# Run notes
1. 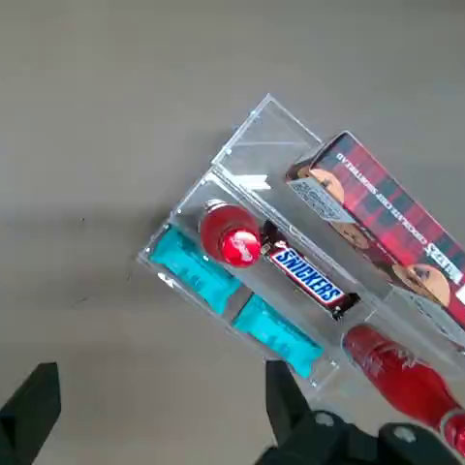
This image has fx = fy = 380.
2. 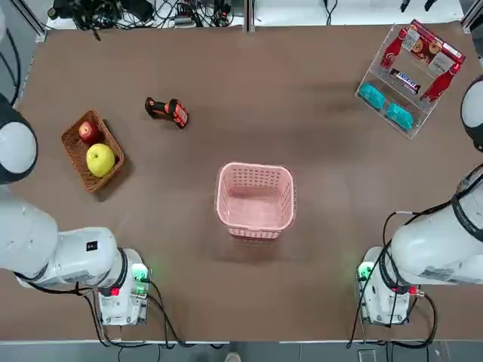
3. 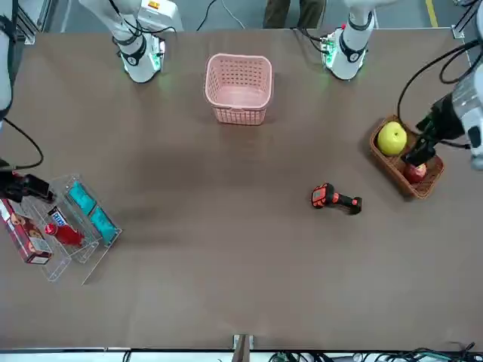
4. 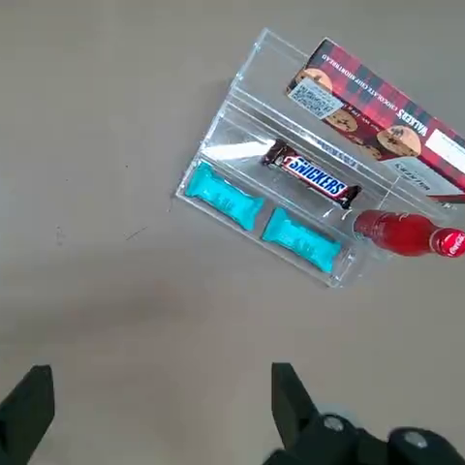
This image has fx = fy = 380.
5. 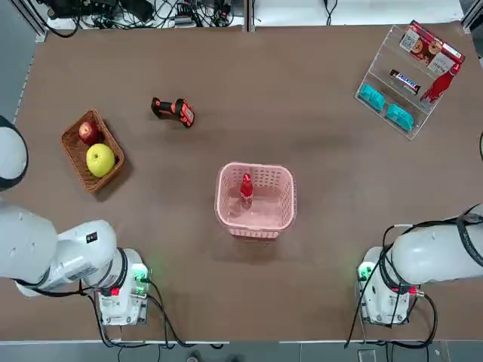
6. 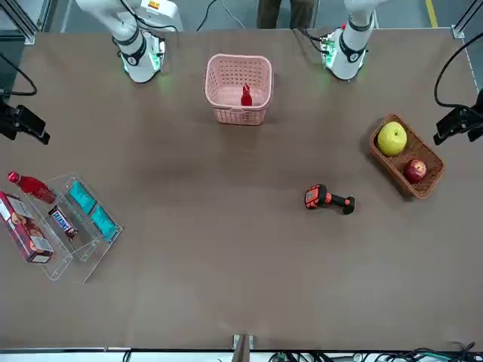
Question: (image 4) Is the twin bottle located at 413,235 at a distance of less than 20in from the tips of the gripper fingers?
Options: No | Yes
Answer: Yes

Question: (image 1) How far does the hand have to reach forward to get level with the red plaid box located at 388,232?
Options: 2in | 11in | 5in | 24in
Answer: 5in

